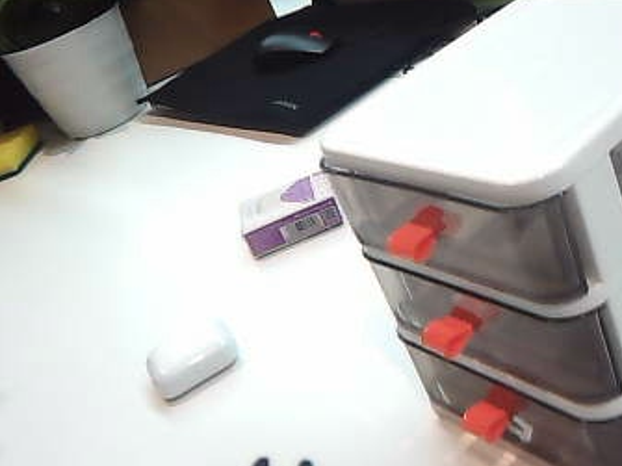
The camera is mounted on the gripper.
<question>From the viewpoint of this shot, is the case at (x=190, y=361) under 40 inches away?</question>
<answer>yes</answer>
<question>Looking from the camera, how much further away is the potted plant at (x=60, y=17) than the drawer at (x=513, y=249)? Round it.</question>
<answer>Just about 29 inches.</answer>
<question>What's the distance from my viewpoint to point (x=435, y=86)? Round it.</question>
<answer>It's 15 inches away.</answer>
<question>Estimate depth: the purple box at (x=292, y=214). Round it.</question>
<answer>Close to 25 inches.</answer>
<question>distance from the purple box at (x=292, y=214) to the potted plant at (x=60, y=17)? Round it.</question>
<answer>Close to 22 inches.</answer>
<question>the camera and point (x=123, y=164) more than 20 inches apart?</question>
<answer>yes</answer>
